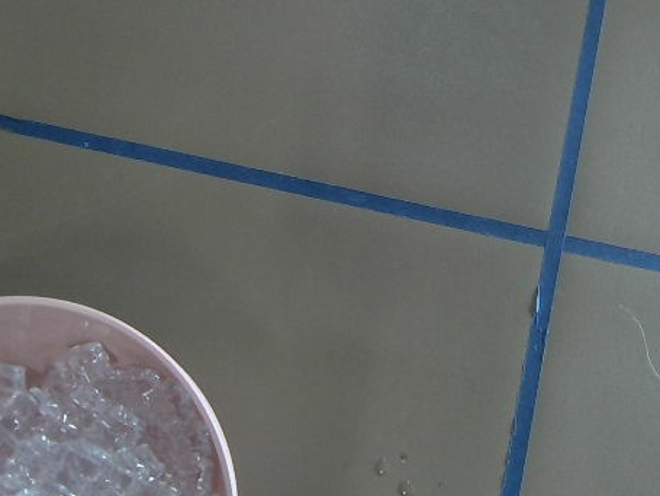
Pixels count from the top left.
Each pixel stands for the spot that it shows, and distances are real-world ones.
Point 224,84 and point 105,51 are 3.1 in apart.
Judging by eye, point 337,344 is 15.4 in from the camera.
The z-distance from the camera to point 341,92 is 16.3 in.
The distance between the lens and point 224,84 is 16.5 in.
distance from point 138,211 to point 345,428 is roughly 7.0 in
